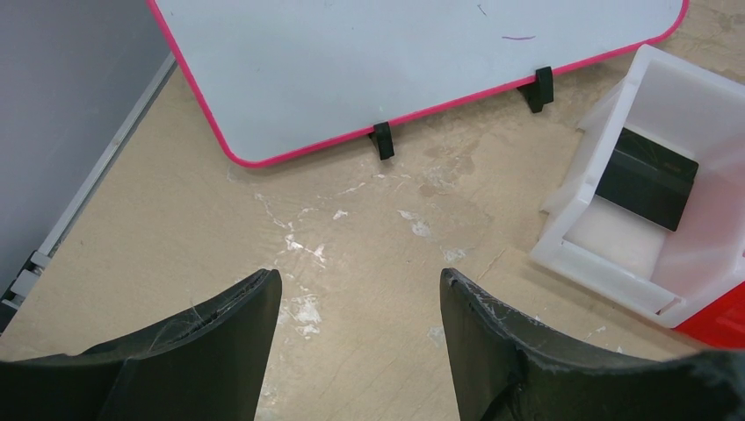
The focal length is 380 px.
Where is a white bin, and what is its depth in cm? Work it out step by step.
Location: (663, 271)
Edges: (618, 301), (718, 75)
Apparent size = sqrt((718 - 618)^2 + (301 - 75)^2) = 247 px
True size ≈ 18.5 cm
Distance from the camera = focal length * true size / apparent size = 380 * 18.5 / 247 = 28.5 cm
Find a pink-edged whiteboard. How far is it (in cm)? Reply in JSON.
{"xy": [308, 69], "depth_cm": 29.6}
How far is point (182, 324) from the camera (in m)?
0.087
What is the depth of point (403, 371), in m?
0.309
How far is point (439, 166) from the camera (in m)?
0.349
